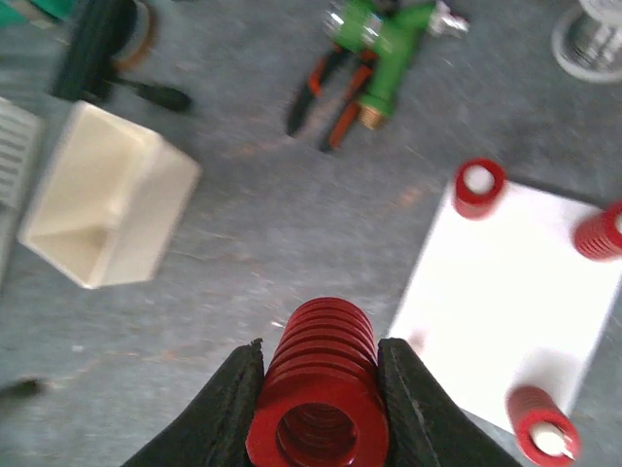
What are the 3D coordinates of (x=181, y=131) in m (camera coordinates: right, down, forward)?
(-0.132, -0.104, 0.393)

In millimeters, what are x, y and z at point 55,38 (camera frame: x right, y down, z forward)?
(-326, -250, 483)

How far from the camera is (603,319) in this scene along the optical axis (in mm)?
239

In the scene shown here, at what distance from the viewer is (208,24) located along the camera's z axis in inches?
15.65

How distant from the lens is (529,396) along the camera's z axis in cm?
22.9

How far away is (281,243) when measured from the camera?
0.337m

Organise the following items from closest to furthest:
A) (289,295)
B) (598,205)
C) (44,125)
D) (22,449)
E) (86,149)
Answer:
(598,205) → (289,295) → (86,149) → (22,449) → (44,125)

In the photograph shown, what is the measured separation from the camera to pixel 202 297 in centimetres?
35.6

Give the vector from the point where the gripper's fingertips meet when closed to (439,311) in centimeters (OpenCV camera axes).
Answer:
(9.5, 2.5, 17.8)

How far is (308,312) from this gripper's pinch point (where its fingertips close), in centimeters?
1.8

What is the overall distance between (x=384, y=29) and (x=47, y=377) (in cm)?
48.2

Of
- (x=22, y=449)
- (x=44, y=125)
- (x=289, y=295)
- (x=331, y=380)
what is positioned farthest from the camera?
(x=44, y=125)

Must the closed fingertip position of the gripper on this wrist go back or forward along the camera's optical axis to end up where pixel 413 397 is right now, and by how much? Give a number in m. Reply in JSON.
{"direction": "back", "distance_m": 0.031}

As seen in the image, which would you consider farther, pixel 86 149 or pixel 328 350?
pixel 86 149

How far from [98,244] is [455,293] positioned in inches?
13.95

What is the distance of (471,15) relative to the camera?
1.005 feet

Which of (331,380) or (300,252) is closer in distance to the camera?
(331,380)

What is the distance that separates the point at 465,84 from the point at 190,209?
0.890 feet

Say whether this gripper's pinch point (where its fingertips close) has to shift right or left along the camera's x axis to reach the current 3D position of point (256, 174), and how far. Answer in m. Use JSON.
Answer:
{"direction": "left", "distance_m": 0.050}

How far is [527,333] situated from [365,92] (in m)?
0.216

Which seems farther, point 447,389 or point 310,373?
point 447,389

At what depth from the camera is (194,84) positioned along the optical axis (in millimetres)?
394

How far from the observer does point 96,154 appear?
0.376 metres

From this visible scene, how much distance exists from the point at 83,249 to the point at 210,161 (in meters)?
0.153

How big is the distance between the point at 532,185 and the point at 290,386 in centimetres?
26.6

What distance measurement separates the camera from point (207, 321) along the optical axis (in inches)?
13.80

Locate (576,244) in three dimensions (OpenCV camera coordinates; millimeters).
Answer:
(175, 8, 243)
